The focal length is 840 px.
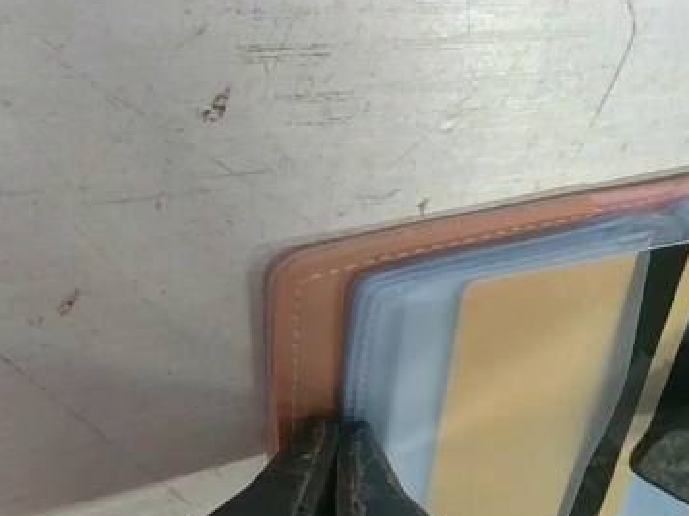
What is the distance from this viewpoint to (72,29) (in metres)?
0.098

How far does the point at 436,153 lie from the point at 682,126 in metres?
0.050

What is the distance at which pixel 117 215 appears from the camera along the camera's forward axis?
112mm

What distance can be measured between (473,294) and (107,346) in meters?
0.059

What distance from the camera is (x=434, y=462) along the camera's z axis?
0.156 m

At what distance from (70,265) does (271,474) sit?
0.039 metres

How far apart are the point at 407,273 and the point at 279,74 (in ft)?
0.127

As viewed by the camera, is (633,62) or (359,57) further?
(633,62)

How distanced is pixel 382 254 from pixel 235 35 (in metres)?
0.042

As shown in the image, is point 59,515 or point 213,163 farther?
point 59,515

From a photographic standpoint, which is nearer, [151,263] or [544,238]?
[151,263]

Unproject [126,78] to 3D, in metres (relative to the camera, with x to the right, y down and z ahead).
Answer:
(-0.026, -0.021, 0.103)

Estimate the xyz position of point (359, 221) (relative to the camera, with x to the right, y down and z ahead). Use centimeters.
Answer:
(0.2, -0.5, 12.9)

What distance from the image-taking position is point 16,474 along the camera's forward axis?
0.418ft

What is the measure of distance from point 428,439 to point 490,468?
2.0 centimetres

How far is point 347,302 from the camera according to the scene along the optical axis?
132 mm

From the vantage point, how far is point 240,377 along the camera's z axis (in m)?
0.136

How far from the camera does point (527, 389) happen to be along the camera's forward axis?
6.13 inches

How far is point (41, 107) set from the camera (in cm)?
10.0

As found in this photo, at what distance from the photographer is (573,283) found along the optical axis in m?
0.147

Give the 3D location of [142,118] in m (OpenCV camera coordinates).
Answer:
(-0.025, -0.017, 0.106)
